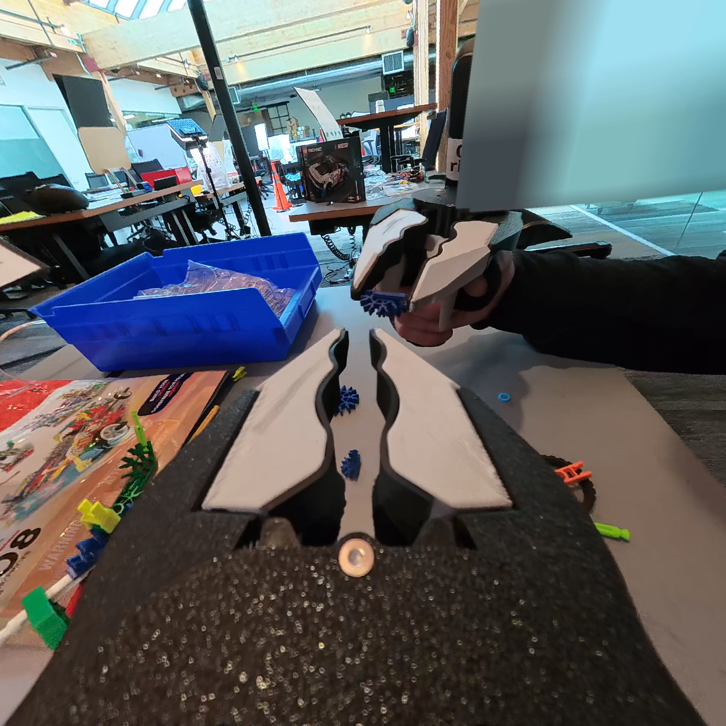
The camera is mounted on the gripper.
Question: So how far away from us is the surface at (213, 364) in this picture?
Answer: It's roughly 39.4cm from the lens.

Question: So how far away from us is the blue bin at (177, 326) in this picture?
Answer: It's roughly 35.1cm from the lens.

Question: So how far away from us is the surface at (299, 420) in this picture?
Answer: It's roughly 8.4cm from the lens.

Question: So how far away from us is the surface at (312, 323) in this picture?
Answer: It's roughly 45.1cm from the lens.

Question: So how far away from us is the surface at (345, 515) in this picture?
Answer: It's roughly 21.5cm from the lens.

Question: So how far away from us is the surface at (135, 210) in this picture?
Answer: It's roughly 204.6cm from the lens.

